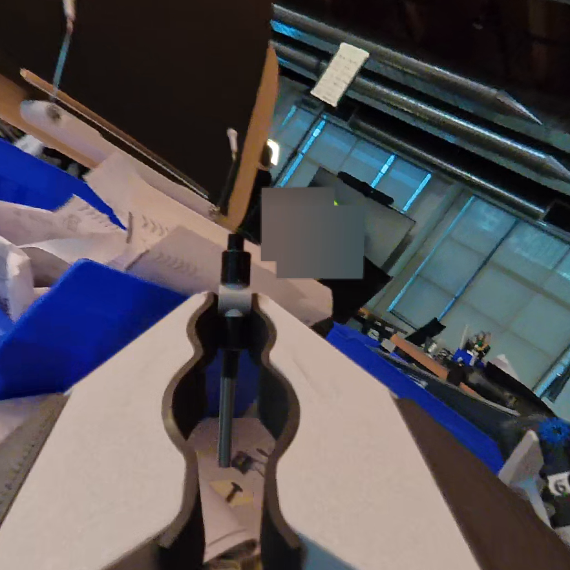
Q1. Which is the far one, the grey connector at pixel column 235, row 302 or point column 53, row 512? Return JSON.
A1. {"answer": "grey connector at pixel column 235, row 302"}

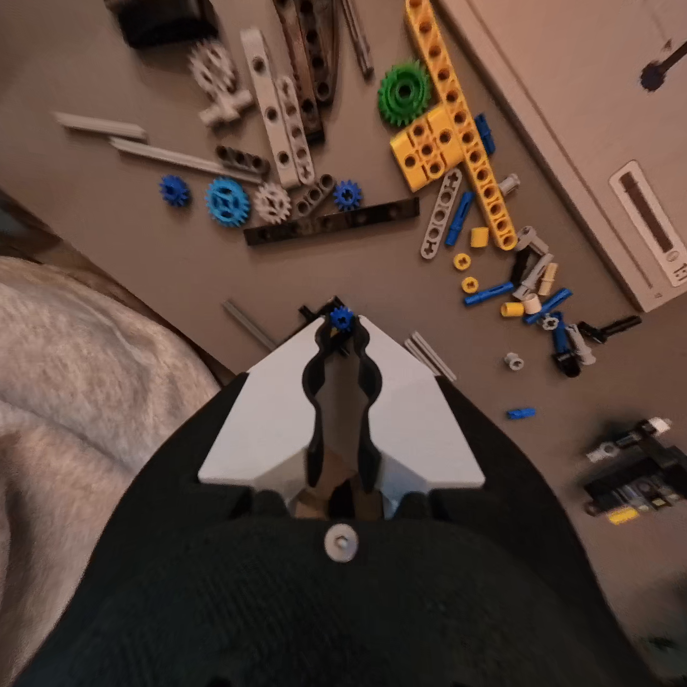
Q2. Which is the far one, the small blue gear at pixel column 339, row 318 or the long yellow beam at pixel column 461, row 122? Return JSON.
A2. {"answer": "small blue gear"}

